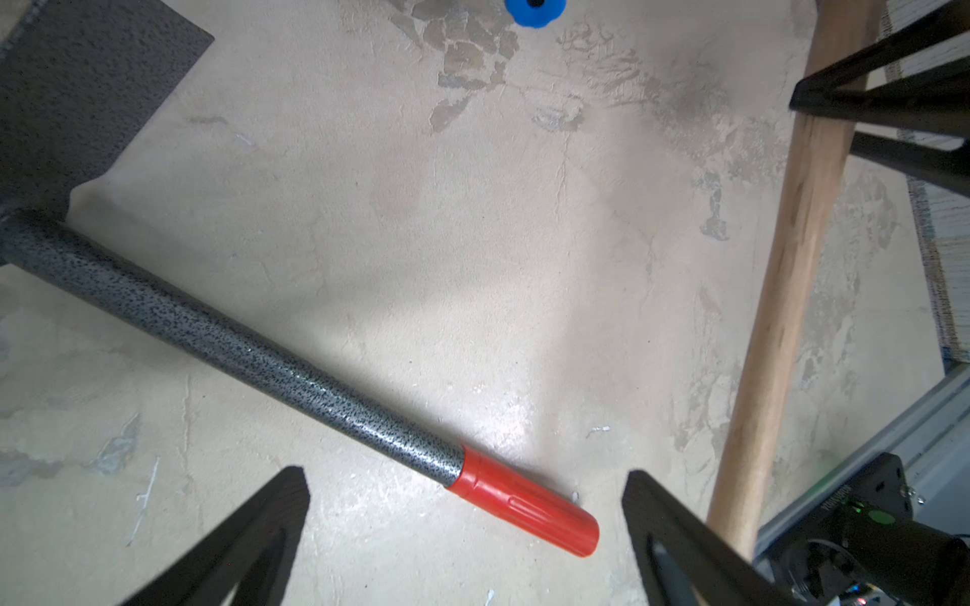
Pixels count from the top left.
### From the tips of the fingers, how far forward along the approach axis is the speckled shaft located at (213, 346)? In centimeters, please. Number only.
6.5

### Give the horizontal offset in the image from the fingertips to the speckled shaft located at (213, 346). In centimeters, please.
left by 11.6

